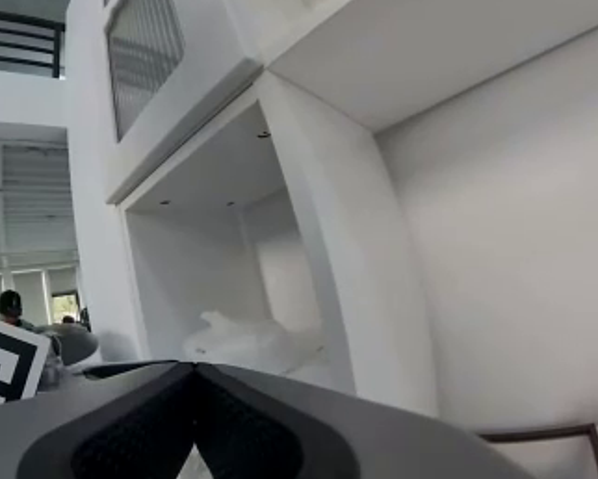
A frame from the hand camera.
> Estimate the true distance between the point at (422,162) and the point at (110,54).
48.2 cm.
> Which has the larger distance to the camera, the point at (49,342) or the point at (244,338)?
The point at (244,338).
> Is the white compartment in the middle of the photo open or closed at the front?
It is open at the front.
> Tell me how far it is between the point at (266,370) and the point at (244,338).
3.7 cm.
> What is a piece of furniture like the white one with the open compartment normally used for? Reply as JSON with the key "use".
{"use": "storing or displaying things"}
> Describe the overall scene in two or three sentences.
The view looks up at a tall white cabinet with an open compartment that has a pale, crumpled-looking item inside. Dark gripper jaws fill the bottom of the photo, and a plain pale wall is on the right. On the left, the background opens into a larger room where a person's dark head can be seen.
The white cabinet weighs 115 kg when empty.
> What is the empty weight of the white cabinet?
115 kg
> How much is the distance from the point at (49,342) to the point at (13,21)?
308.0 cm.
